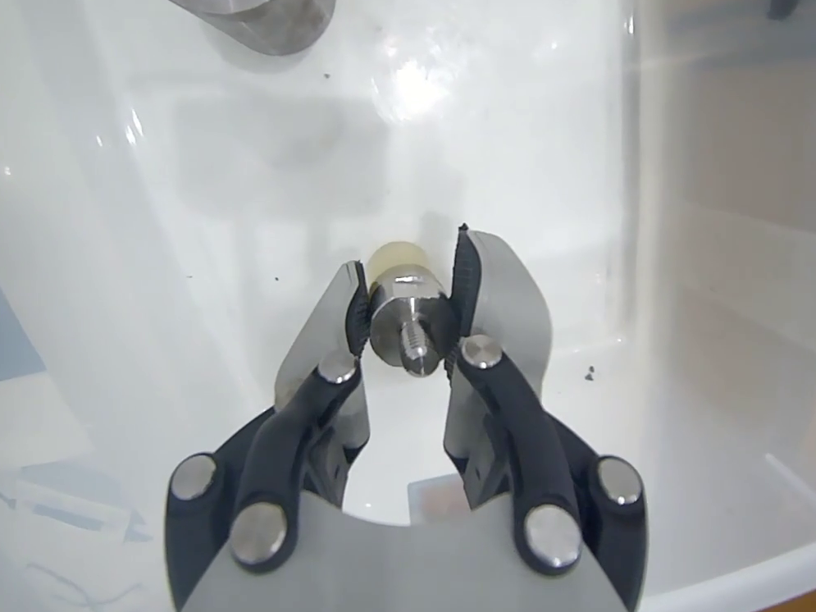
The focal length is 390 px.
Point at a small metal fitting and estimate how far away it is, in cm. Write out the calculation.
Pixel: (413, 323)
Endpoints: (371, 320), (453, 320)
Apparent span = 453 - 371 = 82 px
Physical span ≈ 2.3 cm
Distance = focal length · physical span / apparent span = 390 · 2.3 / 82 = 10.9 cm
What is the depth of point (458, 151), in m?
0.138
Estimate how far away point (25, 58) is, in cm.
11.5
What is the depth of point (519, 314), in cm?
10.3
